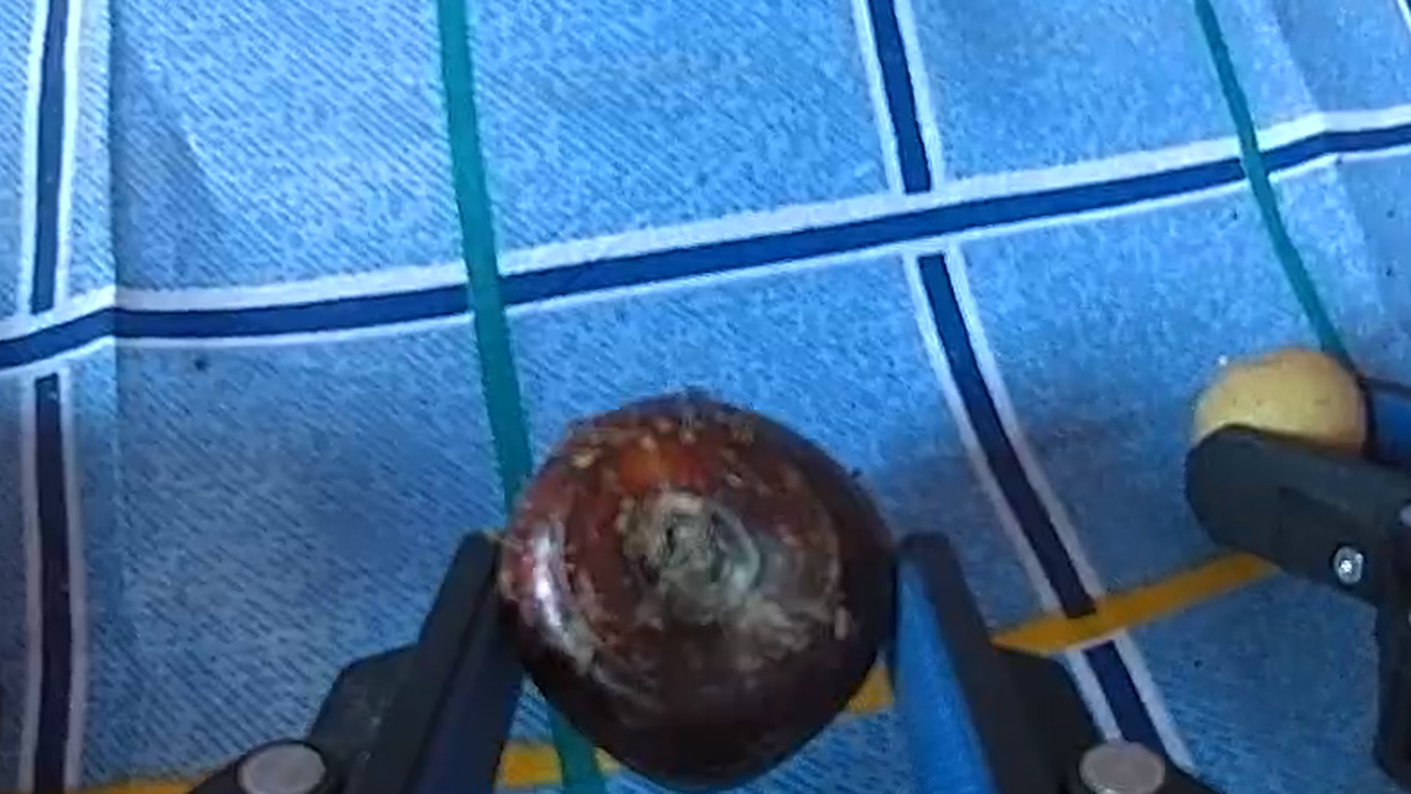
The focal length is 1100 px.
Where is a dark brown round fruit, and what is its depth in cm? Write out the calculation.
Position in the image: (704, 615)
Opposite edges: (553, 443), (831, 721)
Size in the image = √((831 - 553)² + (721 - 443)²) = 393 px
Real size ≈ 4.0 cm
Distance from the camera = focal length · real size / size in the image = 1100 · 4.0 / 393 = 11.2 cm
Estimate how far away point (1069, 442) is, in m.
0.176
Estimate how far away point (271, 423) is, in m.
0.160
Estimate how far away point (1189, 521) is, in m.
0.167
